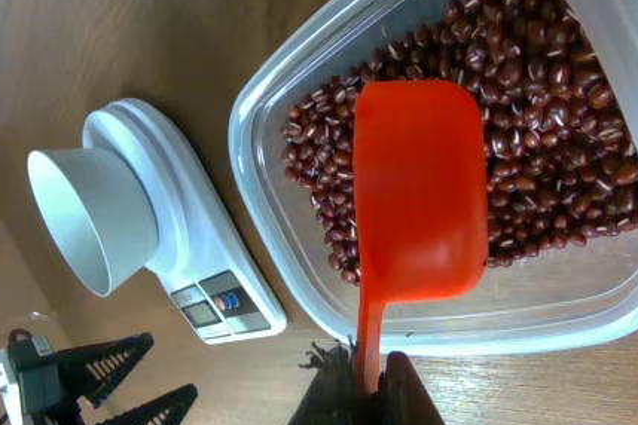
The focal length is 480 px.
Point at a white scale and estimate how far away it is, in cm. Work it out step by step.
Location: (200, 263)
Endpoints: (111, 105), (243, 339)
Apparent span = √((243 - 111)² + (339 - 105)²) = 269 px
True span ≈ 21.6 cm
Depth = focal length · true span / apparent span = 480 · 21.6 / 269 = 38.5 cm
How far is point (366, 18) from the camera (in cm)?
14.2
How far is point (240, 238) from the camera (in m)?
0.368
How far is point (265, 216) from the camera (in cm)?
20.7
